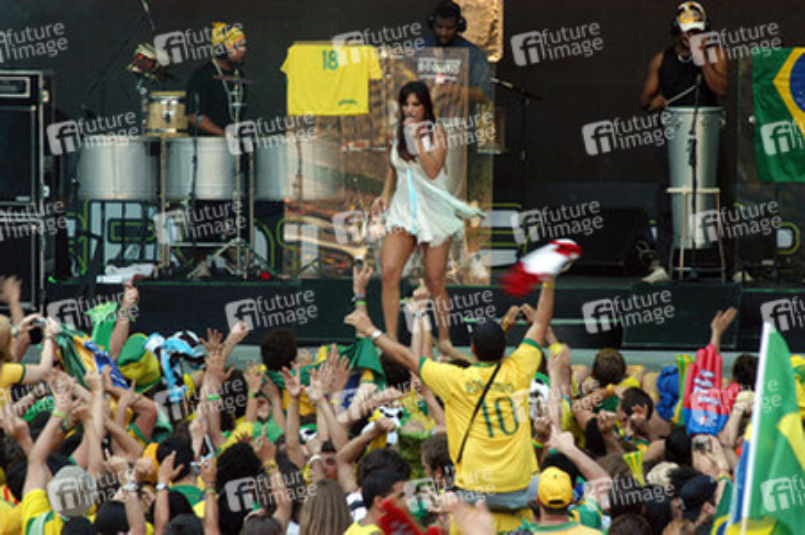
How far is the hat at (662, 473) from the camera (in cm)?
3530.0
